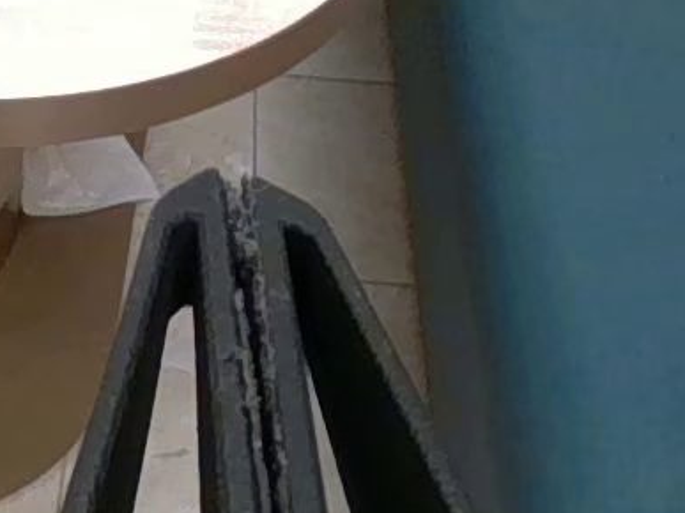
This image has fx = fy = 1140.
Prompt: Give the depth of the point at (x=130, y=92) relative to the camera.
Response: 332 mm

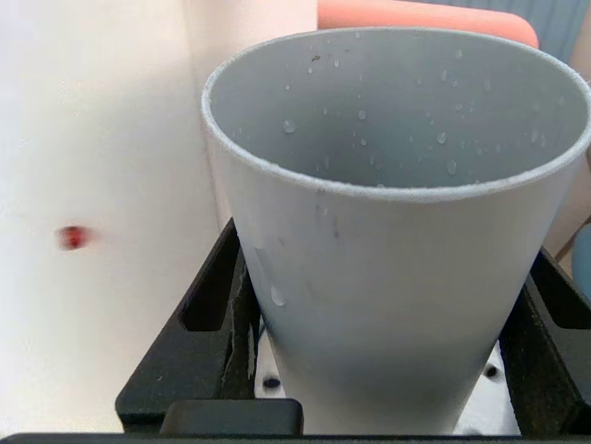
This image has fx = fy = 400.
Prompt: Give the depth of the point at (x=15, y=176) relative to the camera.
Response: 113 mm

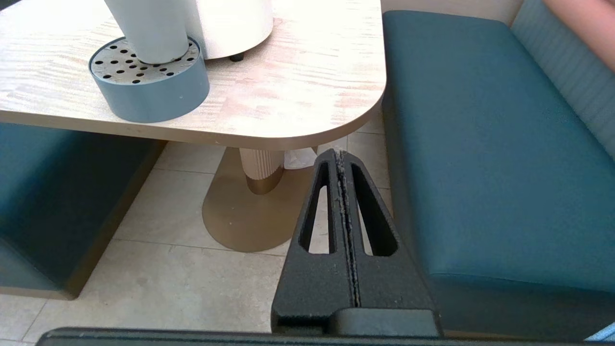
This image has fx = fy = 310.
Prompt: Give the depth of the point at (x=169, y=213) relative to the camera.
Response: 1124 mm

